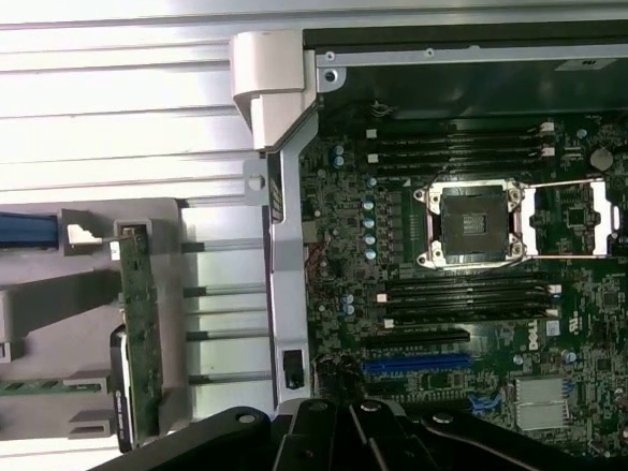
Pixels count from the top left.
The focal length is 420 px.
What's the z-distance of the motherboard seen at (479, 306) from the camera? 36.0 cm
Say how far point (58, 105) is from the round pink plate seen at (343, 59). round pink plate not found
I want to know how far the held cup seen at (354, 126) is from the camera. held cup not found
